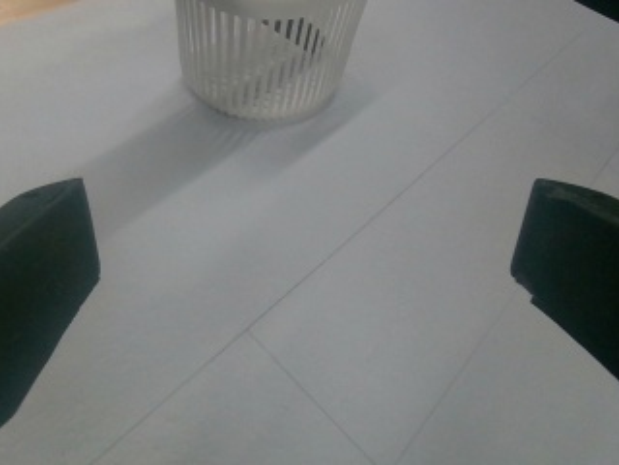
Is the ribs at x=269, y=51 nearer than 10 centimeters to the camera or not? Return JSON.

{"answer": false}

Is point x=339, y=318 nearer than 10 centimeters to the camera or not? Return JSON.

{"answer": false}

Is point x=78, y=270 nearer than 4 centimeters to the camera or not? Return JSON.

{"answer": false}

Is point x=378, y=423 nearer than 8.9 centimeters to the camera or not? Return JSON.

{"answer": false}

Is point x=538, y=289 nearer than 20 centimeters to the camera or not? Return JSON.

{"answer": true}

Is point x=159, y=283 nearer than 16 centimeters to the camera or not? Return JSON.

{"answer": false}

